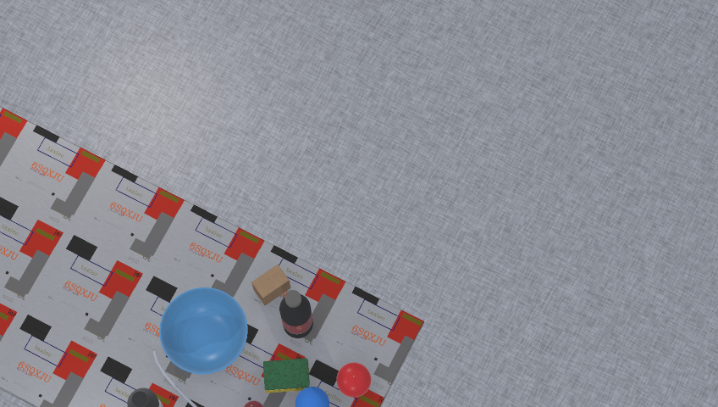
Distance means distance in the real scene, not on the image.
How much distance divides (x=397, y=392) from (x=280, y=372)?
40.17 inches

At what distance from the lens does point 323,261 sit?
4.63 meters

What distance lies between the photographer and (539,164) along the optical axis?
4.70 m

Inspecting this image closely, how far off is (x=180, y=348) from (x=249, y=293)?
174 mm

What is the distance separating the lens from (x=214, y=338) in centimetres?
361.3

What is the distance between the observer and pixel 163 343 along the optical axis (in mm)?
3553

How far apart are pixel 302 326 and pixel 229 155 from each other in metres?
1.27

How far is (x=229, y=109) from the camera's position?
4745 millimetres

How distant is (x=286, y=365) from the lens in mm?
3564

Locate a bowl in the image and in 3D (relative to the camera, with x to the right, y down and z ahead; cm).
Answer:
(203, 331), at (-30.8, 25.2, 361.7)

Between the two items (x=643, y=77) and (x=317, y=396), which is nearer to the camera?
(x=317, y=396)

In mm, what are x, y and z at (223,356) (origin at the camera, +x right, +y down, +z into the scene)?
(-268, 301, 3595)

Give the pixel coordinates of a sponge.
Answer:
(286, 375)

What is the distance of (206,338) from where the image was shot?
3.61 metres

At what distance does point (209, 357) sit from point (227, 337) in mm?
53

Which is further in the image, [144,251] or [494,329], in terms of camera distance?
[494,329]

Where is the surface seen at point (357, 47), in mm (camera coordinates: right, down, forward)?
(-3, -410, 4789)

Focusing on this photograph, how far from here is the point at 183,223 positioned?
3.68 meters
